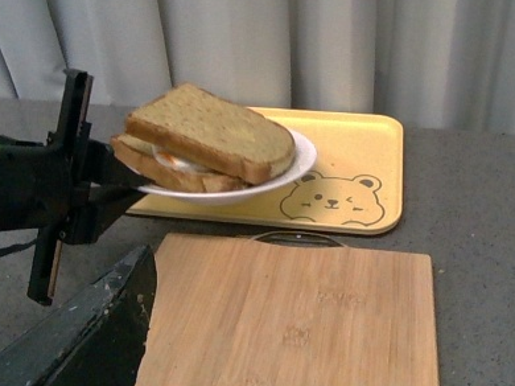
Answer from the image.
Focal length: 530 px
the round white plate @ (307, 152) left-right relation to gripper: left
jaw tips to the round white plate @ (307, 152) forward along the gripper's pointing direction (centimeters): 38.8
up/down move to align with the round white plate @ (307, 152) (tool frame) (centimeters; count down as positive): 21.4
